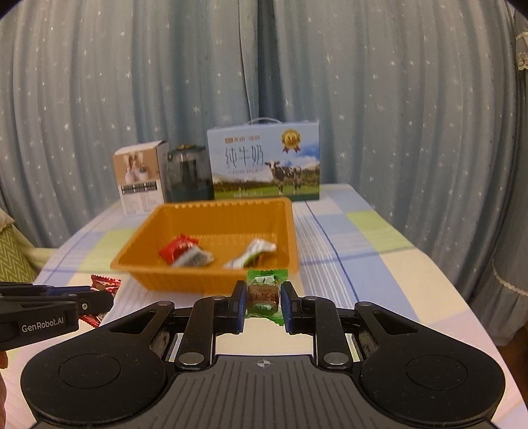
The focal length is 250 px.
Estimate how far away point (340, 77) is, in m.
0.665
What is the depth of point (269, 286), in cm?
13.1
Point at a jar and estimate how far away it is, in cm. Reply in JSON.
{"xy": [188, 174], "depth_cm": 60.4}
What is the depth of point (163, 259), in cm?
42.9
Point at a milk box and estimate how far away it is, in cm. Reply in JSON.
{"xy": [264, 162], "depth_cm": 59.5}
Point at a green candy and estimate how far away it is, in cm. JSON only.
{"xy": [263, 293], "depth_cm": 12.9}
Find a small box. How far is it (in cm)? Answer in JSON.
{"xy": [140, 176], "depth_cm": 58.8}
